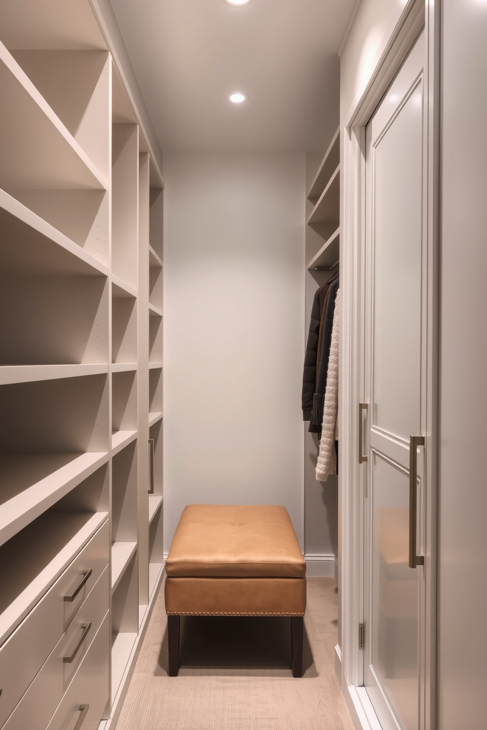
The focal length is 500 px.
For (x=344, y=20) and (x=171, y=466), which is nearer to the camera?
(x=344, y=20)

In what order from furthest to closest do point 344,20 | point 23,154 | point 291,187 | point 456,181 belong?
point 291,187, point 344,20, point 23,154, point 456,181

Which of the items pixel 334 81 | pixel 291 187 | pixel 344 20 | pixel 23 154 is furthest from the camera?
pixel 291 187

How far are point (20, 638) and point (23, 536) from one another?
46 centimetres

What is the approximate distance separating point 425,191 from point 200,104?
177 cm

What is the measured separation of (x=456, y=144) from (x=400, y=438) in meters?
0.81

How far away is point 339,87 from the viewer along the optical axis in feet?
7.66

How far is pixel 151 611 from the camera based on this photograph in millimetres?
2562

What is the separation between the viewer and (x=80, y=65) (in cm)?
168

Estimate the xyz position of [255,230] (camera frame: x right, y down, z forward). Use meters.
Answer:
(0.07, -0.84, 3.15)

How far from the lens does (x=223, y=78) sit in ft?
7.61

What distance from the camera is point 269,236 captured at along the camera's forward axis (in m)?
3.15

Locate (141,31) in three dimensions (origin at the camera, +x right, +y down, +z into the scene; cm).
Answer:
(-40, -131, 198)

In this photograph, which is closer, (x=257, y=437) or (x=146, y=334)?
(x=146, y=334)

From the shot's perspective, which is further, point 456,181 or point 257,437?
point 257,437

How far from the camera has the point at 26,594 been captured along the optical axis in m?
1.09

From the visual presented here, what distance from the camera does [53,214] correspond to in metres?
1.70

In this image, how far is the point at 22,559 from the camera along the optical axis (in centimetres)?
127

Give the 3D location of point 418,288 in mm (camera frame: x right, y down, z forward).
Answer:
(461, -203, 1333)

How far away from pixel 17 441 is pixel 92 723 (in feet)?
2.87

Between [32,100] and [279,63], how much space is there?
1.46 m

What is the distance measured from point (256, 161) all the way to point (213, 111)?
1.85 ft

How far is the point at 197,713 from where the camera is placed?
6.00 feet
